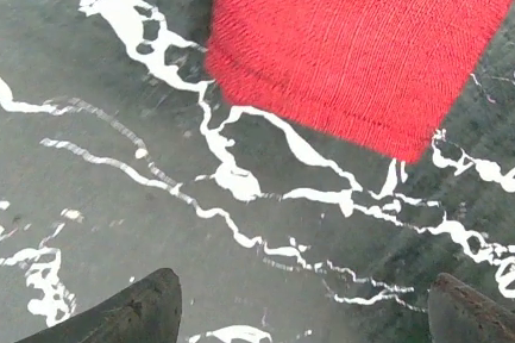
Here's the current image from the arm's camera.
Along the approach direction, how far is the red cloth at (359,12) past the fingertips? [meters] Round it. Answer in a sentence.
Moving straight along its axis, the tool tip reaches the level of the red cloth at (359,12) after 0.06 meters.
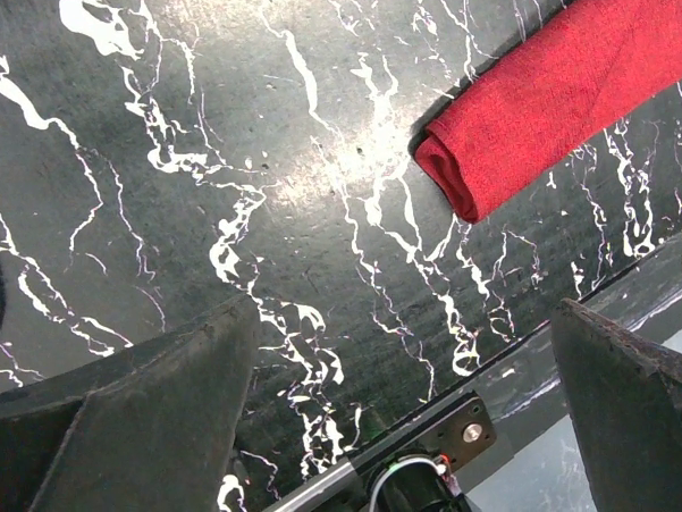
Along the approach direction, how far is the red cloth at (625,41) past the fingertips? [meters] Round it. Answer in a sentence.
Moving straight along its axis, the tool tip reaches the level of the red cloth at (625,41) after 0.26 meters.
